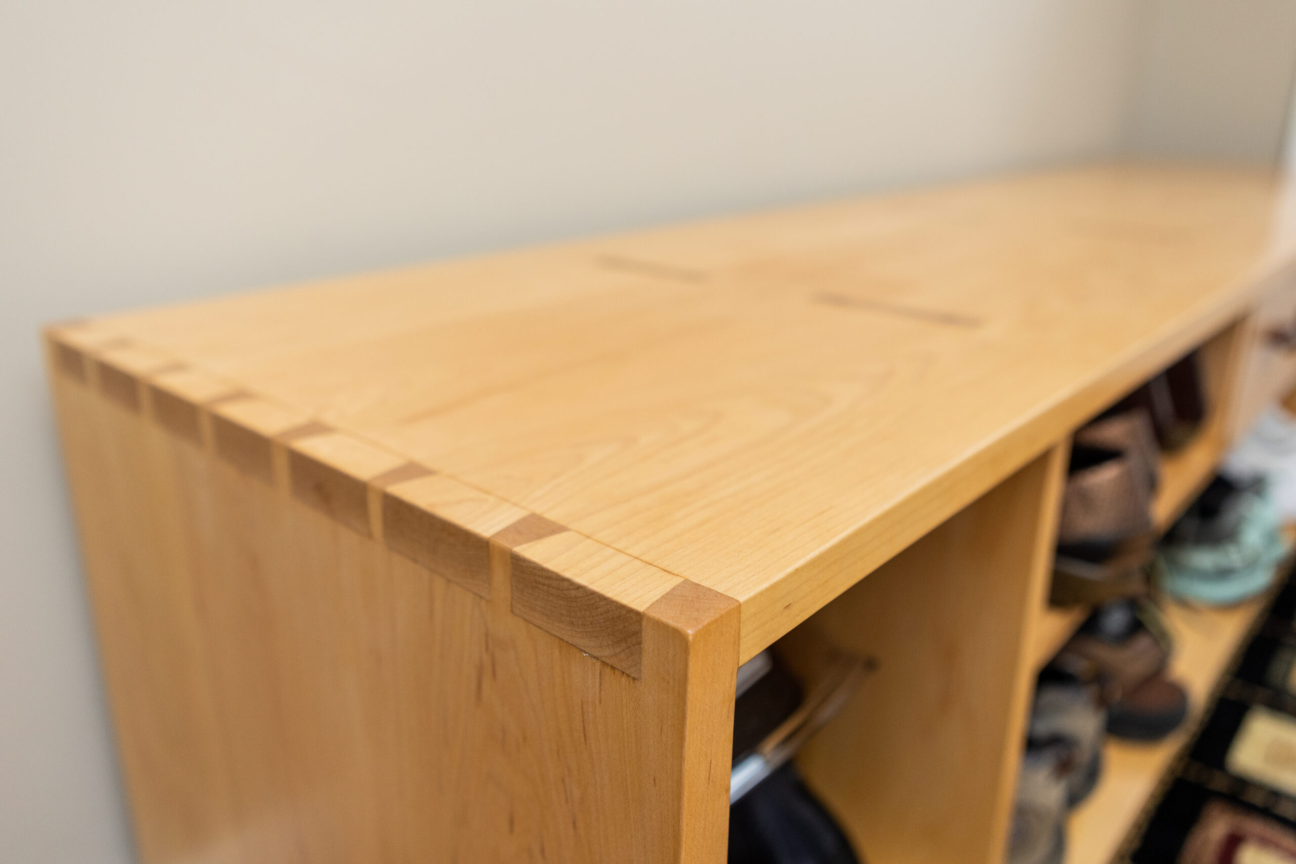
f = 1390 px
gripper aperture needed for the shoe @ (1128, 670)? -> roughly 0.3 feet
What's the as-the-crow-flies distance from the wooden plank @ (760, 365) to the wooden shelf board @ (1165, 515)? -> roughly 1.8 feet
